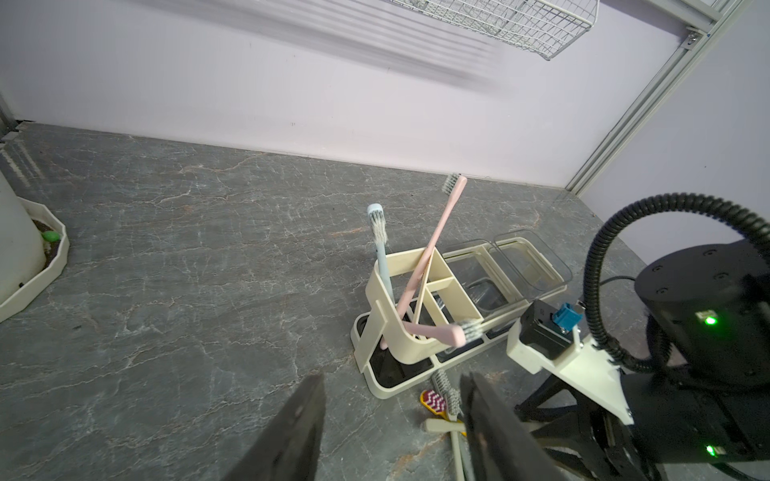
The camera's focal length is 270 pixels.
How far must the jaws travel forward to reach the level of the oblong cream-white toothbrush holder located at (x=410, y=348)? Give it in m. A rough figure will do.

Approximately 0.08 meters

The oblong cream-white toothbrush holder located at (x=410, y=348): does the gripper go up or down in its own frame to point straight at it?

Down

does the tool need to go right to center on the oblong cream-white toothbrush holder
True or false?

True

